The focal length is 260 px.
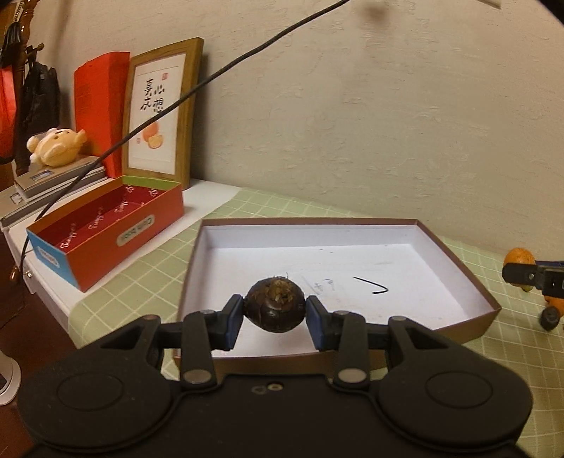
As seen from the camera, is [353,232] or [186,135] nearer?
[353,232]

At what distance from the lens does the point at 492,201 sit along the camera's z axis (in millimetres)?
387

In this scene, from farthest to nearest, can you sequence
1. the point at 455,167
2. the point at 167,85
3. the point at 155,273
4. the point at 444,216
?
the point at 167,85 → the point at 444,216 → the point at 455,167 → the point at 155,273

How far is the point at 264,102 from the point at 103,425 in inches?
21.57

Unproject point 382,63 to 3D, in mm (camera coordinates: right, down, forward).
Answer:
(179, -295, 375)

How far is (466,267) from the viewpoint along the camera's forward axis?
276 mm

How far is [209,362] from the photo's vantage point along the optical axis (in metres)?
0.066

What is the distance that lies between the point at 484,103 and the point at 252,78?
45.5 centimetres

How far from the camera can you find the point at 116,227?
0.297 meters

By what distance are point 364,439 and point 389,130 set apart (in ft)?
1.577

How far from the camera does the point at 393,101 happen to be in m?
0.399

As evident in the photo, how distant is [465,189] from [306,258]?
13.38 inches

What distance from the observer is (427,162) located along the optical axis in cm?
42.0

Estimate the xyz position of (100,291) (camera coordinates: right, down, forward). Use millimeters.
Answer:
(-222, 74, 259)

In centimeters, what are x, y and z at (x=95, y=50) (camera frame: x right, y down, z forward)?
(-65.8, -65.1, 59.1)

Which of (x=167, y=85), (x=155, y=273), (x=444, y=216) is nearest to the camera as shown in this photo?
(x=155, y=273)

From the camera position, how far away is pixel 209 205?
1.601 feet

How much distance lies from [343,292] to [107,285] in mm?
289

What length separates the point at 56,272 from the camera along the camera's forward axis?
0.266 meters

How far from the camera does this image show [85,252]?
9.89 inches

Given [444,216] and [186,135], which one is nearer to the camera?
[444,216]

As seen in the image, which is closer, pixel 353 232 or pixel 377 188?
pixel 353 232

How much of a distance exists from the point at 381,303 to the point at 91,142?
836mm
